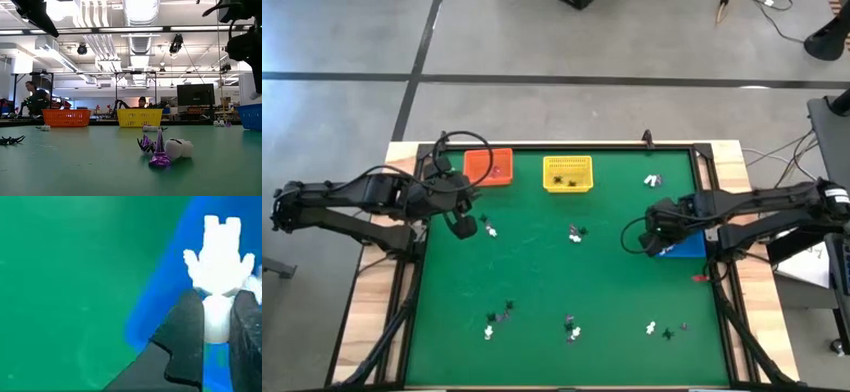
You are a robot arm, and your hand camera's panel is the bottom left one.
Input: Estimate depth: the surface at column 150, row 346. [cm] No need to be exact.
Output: I'd say 8 centimeters.
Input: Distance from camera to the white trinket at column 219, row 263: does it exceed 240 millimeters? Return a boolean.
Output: false
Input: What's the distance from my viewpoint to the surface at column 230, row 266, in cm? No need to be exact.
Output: About 11 centimeters.
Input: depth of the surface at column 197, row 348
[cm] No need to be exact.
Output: Somewhere near 7 centimeters.
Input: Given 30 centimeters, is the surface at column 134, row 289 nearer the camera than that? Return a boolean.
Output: true
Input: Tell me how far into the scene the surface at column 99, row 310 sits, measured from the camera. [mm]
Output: Maybe 210 millimeters.
